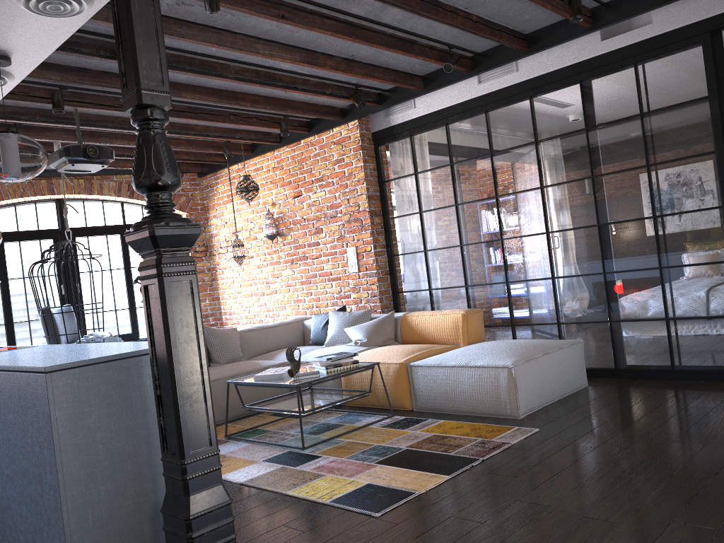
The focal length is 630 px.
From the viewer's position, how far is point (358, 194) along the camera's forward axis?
631cm

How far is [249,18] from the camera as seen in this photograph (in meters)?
3.98

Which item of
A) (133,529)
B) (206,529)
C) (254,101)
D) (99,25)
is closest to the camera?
(206,529)

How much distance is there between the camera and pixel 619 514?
7.81 ft

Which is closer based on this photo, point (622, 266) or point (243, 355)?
point (622, 266)

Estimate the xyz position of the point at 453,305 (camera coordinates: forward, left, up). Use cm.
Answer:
(585, -85, -28)

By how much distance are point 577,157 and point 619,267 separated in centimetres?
92

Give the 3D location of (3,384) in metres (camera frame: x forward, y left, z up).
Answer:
(2.45, 1.40, -0.43)

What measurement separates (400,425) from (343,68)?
272 centimetres

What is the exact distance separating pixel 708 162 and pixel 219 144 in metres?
4.89

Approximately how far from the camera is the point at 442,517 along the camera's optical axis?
8.39 feet

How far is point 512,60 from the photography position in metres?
4.96

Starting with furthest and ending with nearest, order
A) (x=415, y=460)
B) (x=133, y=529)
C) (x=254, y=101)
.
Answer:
(x=254, y=101) → (x=415, y=460) → (x=133, y=529)

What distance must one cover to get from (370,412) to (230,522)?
2.41 metres

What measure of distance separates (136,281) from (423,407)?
3914mm

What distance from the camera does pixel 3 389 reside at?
2.45 meters

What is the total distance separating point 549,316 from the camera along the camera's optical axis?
5192mm

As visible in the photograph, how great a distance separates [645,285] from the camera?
4.64 metres

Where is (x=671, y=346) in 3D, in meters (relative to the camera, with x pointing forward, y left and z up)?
(4.55, -2.24, -0.52)

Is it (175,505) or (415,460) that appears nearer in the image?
(175,505)

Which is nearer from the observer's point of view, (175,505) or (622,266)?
(175,505)

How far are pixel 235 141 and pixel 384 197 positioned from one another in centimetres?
198

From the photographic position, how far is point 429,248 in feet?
19.7
